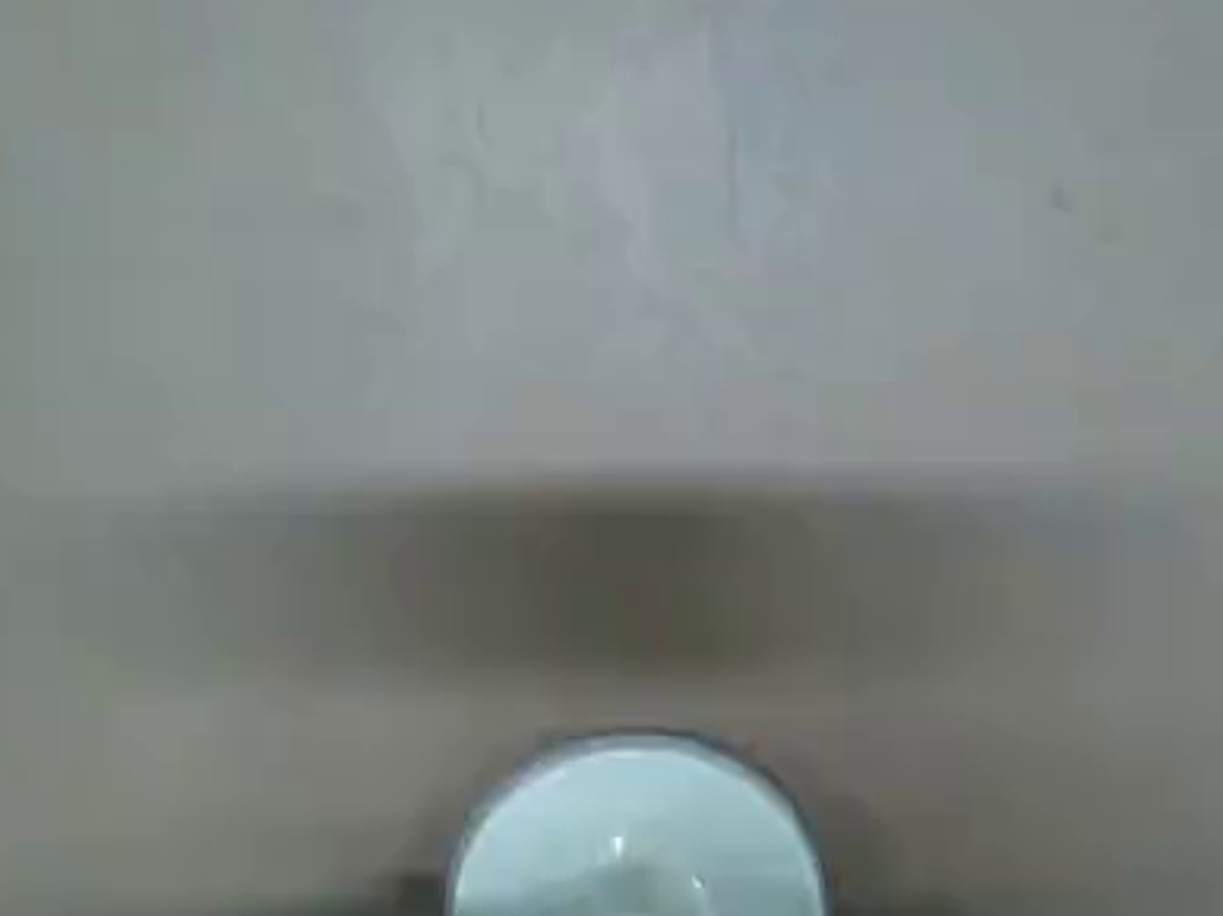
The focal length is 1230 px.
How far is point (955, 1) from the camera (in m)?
0.179
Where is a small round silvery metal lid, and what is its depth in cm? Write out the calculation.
Pixel: (630, 911)
Opposite edges: (447, 912), (826, 912)
Size in pixels = 826 - 447 = 379 px
Actual size ≈ 6.0 cm
Distance from the camera = focal length · actual size / size in pixels = 1230 · 6.0 / 379 = 19.5 cm
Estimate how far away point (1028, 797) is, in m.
0.200
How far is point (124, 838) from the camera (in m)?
0.199
